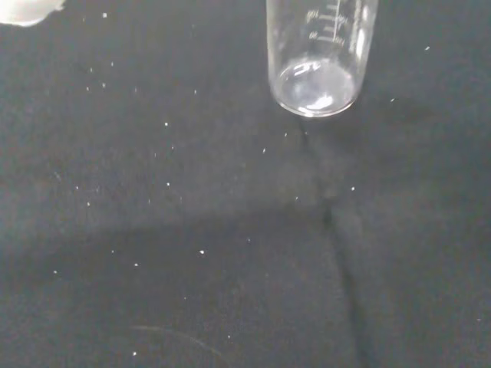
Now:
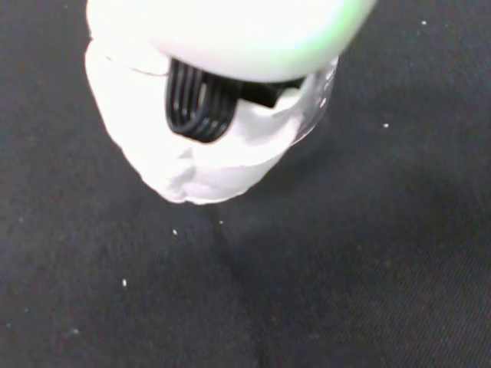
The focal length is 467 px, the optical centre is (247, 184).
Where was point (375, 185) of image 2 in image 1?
[383, 125]
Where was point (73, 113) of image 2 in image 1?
[238, 76]
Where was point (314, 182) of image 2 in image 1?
[353, 121]
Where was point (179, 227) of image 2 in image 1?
[288, 133]
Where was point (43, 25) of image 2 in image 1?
[219, 25]
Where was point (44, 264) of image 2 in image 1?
[230, 141]
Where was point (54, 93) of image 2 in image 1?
[228, 64]
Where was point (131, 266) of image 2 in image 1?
[267, 146]
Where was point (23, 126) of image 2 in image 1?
[214, 80]
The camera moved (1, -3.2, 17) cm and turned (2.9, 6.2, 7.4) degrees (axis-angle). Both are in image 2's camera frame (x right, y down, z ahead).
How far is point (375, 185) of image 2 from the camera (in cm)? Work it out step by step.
In image 1: (383, 125)
Lens distortion: small
Corrected for the turn = (383, 125) rotated by (-2.9, -6.2, -7.4) degrees = (322, 137)
Shift in x = 322 - 375 = -53 px
Pixels from centre = 322 - 247 = 75 px
Depth = (focal length * move right - pixels from centre * move ahead) / shift = (467 * 1 - 75 * 17) / (-53) = (467 - 1275) / (-53) = -808 / (-53) = 15.2 cm
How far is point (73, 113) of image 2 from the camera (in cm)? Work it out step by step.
In image 1: (238, 76)
Lens distortion: small
Corrected for the turn = (238, 76) rotated by (-2.9, -6.2, -7.4) degrees = (175, 105)
Shift in x = 175 - 73 = 102 px
Pixels from centre = 175 - 247 = -72 px
Depth = (focal length * move right - pixels from centre * move ahead) / shift = (467 * 1 - (-72) * 17) / 102 = (467 - (-1224)) / 102 = 1691 / 102 = 16.6 cm
